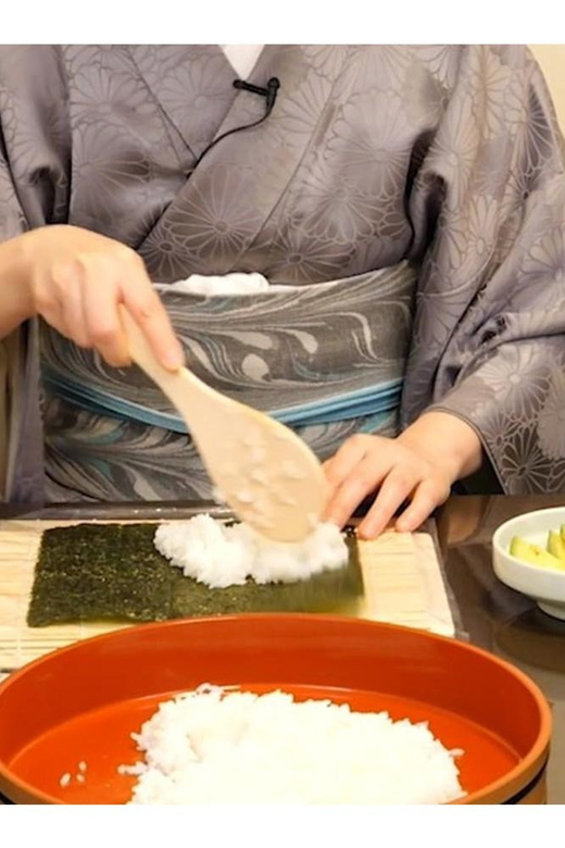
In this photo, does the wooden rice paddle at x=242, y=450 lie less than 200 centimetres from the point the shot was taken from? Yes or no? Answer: yes
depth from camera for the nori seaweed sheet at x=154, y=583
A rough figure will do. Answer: 146 centimetres
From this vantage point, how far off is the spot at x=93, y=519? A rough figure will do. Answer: 158 centimetres
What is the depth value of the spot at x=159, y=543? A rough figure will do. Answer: 151 centimetres
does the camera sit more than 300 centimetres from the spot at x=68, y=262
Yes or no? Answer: no
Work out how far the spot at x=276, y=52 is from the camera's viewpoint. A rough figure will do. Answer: 171 centimetres
